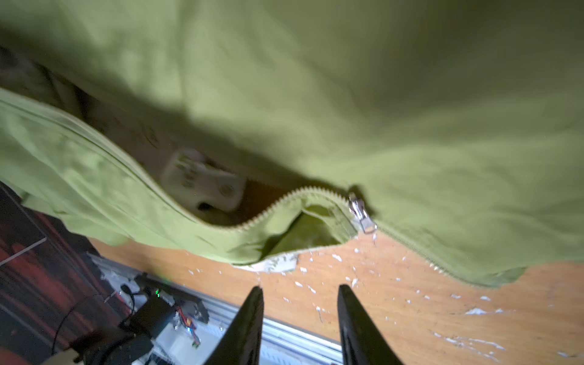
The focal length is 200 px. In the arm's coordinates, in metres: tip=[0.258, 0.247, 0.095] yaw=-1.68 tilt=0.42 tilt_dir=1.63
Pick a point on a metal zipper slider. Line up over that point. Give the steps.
Metal zipper slider: pixel (362, 213)
Going straight down, the gripper lands at: (335, 201)
Offset right in the picture: about 0.021 m
Offset up in the picture: about -0.006 m
Picture right, in the arm's axes = (cos(yaw), sin(yaw)) = (cos(-1.68), sin(-1.68)) = (-0.109, -0.994)
Picture up, in the arm's axes = (-sin(yaw), cos(yaw)) = (0.994, -0.109)
Move = offset right * picture right + offset up * picture up = 0.021 * (-0.109, -0.994) + (-0.006) * (0.994, -0.109) = (-0.008, -0.020) m
New position = tip + move = (0.258, 0.247) + (-0.008, -0.020) = (0.250, 0.227) m
Distance to move = sqrt((-0.008)^2 + (-0.020)^2) = 0.022 m
Lined up before the move (within 0.02 m)? 0.022 >= 0.02, so no
